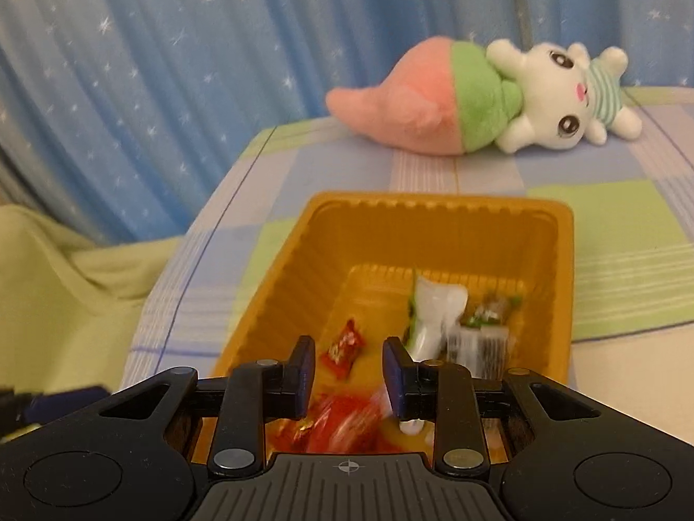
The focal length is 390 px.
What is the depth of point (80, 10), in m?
0.514
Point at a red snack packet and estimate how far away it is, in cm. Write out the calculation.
Position in the image: (344, 349)
Edges: (330, 370), (359, 334)
Size in pixels = √((359 − 330)² + (370 − 334)²) = 46 px
Physical size ≈ 3.5 cm
Distance = focal length × physical size / size in pixels = 390 × 3.5 / 46 = 29.7 cm
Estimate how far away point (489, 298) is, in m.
0.275
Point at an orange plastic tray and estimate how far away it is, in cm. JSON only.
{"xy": [350, 257], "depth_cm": 34.7}
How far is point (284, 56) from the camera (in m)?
0.592
